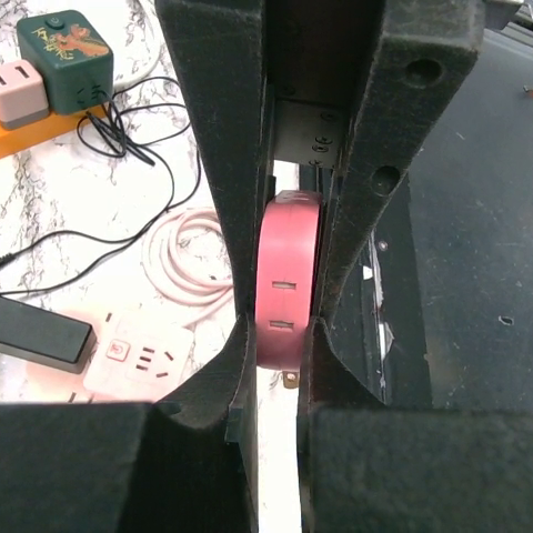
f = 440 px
> If I add a logo on one half, which half keeps it off the green cube at (60, 43), right or left?
(a) left
(b) right
(b)
> Which side of the gripper, right or left, faces away from the black adapter in the camera image?
(a) right
(b) left
(a)
> Where should a robot be, left or right of the black adapter, to pull it away from the side edge of the picture it's nearest?
(a) right
(b) left
(a)
> Gripper shoves the green cube at (60, 43) sideways, camera view: which way does it go, left or right?
(a) left
(b) right
(a)
> If pixel rows were numbered from the bottom of the photo upward, which of the green cube at (60, 43) or the black adapter would sit on a lower-numbered row?
(a) the green cube
(b) the black adapter
(b)
